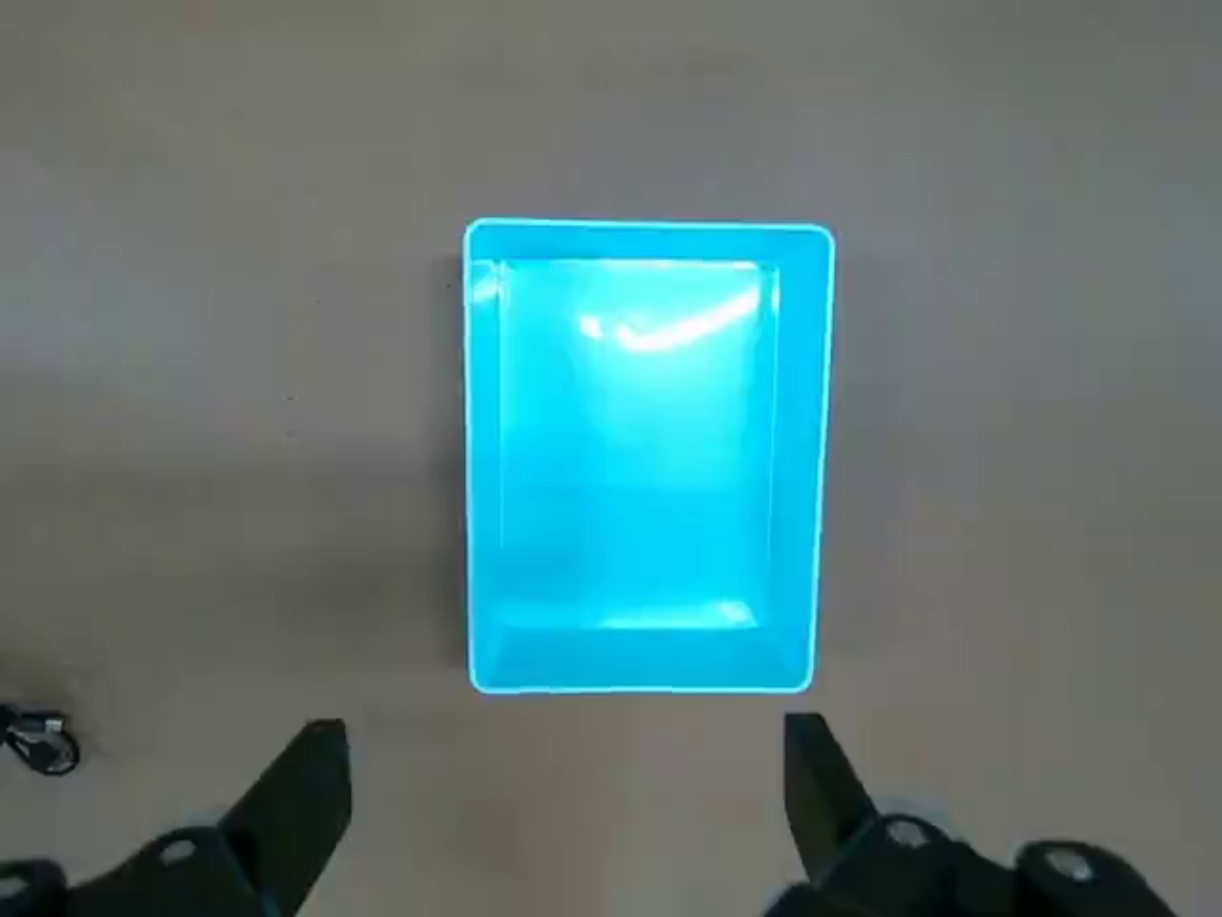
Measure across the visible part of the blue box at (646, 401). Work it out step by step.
Actual size ≈ 32.1 cm
Endpoints: (641, 691), (650, 223)
Size in pixels = √((650 − 641)² + (691 − 223)²) = 468 px
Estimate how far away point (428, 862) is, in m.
0.619
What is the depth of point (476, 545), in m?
0.511
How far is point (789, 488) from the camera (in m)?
0.553
